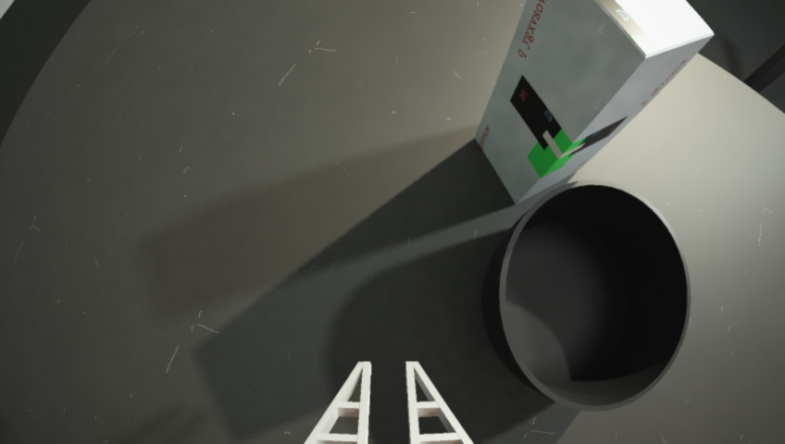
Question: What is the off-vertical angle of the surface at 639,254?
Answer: roughly 6 degrees

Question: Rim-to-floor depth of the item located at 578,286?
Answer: roughly 54 mm

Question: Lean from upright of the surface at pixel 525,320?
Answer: roughly 90 degrees

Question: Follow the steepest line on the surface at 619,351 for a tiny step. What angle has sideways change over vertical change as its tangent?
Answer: roughly 11 degrees

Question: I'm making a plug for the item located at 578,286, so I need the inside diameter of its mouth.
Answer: roughly 110 mm

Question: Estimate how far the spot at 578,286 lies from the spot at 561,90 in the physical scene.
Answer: roughly 129 mm

